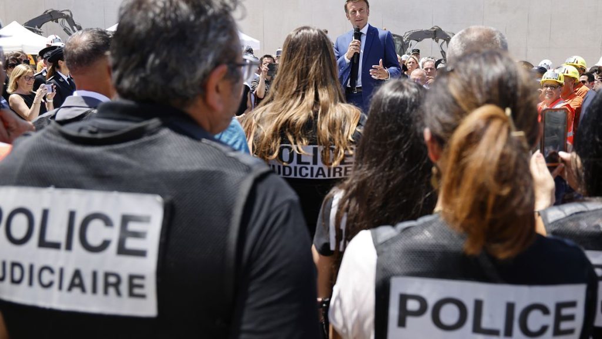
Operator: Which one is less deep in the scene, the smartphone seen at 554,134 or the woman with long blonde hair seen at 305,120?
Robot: It looks like the smartphone is nearer.
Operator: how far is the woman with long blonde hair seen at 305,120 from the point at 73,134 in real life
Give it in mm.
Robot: Close to 1332 mm.
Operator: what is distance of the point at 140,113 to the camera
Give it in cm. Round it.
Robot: Estimated at 160 cm.
